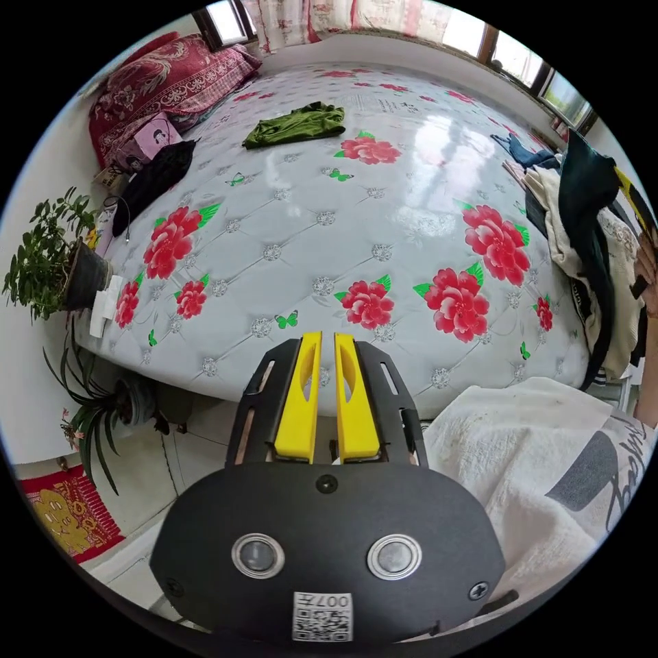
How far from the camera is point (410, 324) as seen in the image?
280 mm

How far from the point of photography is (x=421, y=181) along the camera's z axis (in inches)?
12.33

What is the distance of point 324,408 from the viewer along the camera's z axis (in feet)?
0.900

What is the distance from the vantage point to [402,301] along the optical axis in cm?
28.6

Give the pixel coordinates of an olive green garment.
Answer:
(296,125)

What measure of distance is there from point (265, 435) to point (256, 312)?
0.258 metres

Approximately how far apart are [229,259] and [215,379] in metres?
0.214

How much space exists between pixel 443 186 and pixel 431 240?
0.590 ft

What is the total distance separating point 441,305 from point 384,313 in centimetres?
9.9

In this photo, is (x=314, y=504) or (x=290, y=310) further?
(x=290, y=310)

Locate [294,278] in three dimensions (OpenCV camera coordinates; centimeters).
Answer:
(-6.0, -9.0, 29.9)

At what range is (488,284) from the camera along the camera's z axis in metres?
0.281

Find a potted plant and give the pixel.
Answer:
(48, 257)

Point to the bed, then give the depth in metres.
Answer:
[384, 226], 0.303 metres

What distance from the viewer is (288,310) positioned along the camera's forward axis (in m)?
0.293

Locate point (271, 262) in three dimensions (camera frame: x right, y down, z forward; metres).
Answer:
(-0.103, -0.122, 0.304)

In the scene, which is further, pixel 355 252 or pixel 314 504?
pixel 355 252

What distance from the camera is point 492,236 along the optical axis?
291 millimetres

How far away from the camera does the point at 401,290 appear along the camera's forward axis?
28.9 centimetres

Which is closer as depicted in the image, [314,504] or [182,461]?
[314,504]
